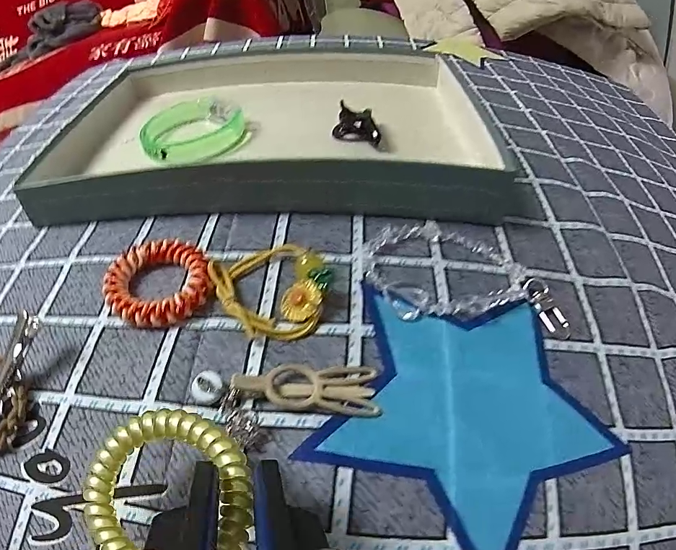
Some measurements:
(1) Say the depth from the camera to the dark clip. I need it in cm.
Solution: It's roughly 29.1 cm from the lens.
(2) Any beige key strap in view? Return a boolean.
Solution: true
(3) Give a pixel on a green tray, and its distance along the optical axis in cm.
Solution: <266, 190>, 22.9 cm
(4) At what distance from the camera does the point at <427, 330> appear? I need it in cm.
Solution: 18.6 cm.
